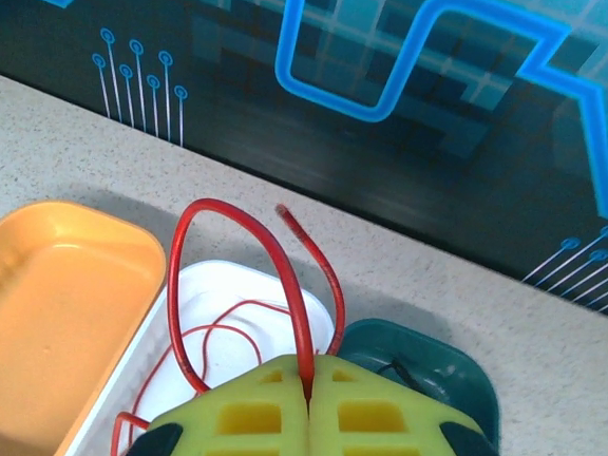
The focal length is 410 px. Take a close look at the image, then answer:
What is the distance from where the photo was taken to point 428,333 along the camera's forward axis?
1.567 ft

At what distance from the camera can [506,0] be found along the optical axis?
12.85 inches

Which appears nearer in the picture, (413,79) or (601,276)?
(413,79)

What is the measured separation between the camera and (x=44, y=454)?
0.34 metres

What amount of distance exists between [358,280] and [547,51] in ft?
0.97

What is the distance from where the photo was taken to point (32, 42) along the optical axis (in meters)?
0.51

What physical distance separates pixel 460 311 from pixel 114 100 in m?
0.52

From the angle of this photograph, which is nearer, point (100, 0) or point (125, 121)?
point (100, 0)

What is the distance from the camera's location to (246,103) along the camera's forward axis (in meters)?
0.48

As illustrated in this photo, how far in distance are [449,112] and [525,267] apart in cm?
25.5

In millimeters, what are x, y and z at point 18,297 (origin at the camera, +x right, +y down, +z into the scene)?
(-281, 68, 402)

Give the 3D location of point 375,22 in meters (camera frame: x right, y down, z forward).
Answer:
(0.064, -0.186, 0.370)

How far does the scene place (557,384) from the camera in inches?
18.64

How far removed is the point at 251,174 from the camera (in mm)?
559

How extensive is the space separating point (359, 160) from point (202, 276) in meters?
0.23

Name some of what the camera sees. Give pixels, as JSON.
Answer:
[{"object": "red cable", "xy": [300, 321]}]

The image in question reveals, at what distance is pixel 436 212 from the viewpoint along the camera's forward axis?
20.33 inches

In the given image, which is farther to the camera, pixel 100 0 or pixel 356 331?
pixel 100 0
